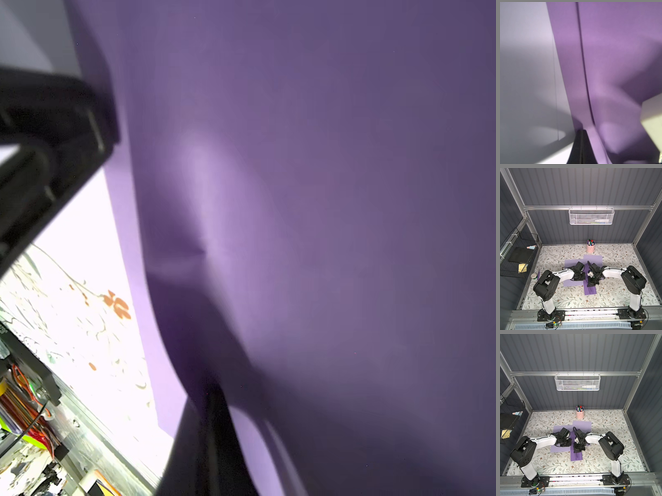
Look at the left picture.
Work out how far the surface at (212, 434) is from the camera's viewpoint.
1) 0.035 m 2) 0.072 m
2

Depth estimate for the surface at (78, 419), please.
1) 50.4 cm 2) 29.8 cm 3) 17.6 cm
2

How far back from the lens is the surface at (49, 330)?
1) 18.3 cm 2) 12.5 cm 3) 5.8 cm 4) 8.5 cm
1

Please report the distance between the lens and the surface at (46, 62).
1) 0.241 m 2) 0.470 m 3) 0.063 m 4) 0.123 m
3

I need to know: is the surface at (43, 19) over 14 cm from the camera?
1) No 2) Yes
1

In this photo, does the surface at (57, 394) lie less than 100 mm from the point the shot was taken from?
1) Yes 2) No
2

